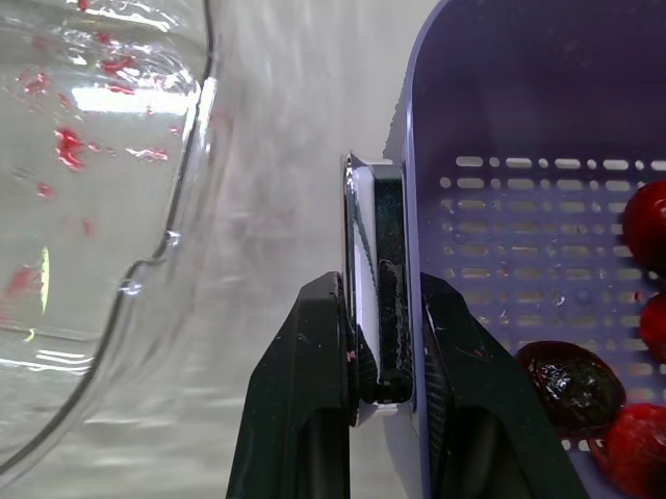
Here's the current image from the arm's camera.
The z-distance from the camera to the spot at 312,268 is 0.142 metres.
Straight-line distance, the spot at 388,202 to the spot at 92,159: 0.119 metres.
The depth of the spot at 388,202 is 0.071 metres.
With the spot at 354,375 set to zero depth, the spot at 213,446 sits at 0.061 metres.
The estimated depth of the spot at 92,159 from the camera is 0.141 metres.
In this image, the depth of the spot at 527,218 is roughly 0.144 metres.
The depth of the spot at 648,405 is 0.128 metres.
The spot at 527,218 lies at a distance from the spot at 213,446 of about 0.131 metres.
